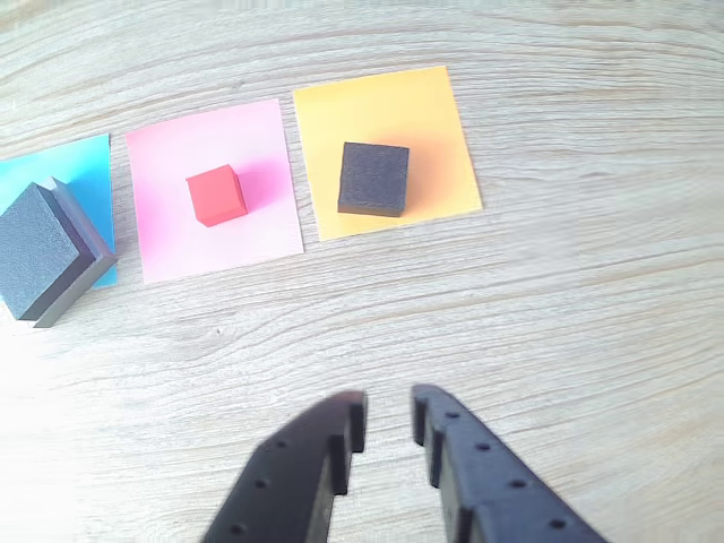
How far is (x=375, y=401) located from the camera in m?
0.322

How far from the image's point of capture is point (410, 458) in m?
0.313

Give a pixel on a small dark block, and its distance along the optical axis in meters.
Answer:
(373, 177), 0.325 meters

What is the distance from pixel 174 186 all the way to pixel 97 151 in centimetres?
8.3

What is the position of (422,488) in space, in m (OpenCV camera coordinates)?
(0.049, 0.164, 0.307)

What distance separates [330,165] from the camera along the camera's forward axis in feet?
1.148

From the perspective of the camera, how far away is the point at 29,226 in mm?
308

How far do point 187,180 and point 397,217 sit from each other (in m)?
0.181

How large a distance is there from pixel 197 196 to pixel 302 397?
18.9 centimetres

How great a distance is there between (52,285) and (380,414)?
27.6 cm

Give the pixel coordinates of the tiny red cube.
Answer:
(216, 196)

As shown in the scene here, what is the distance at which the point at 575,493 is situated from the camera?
0.311m

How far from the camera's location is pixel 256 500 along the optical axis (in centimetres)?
7.9

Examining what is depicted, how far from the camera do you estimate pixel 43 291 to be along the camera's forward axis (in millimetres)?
302

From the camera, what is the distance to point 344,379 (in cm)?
32.8

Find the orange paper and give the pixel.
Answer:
(436, 126)

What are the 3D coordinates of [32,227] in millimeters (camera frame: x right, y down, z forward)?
(-258, -39, 308)

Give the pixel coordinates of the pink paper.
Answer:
[171,242]
